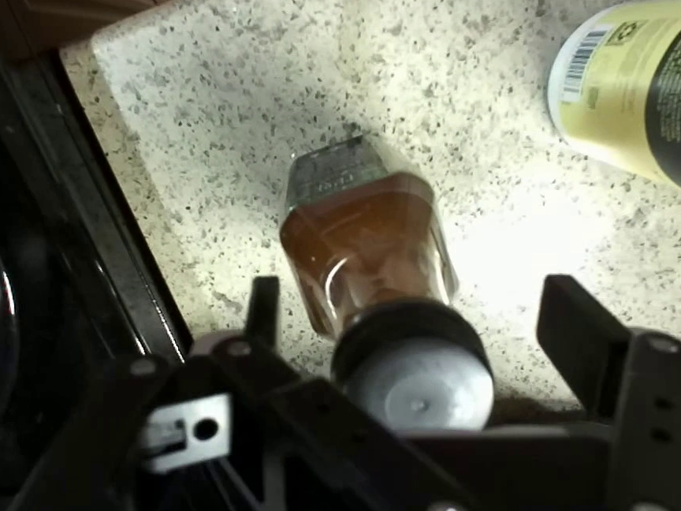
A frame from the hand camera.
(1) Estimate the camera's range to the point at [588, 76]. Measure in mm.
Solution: 285
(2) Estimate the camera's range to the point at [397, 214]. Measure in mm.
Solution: 207
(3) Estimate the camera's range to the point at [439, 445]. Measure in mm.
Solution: 97
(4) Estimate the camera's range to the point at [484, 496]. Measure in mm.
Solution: 85
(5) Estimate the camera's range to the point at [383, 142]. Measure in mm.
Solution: 321
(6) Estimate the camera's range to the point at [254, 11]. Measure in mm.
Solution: 308
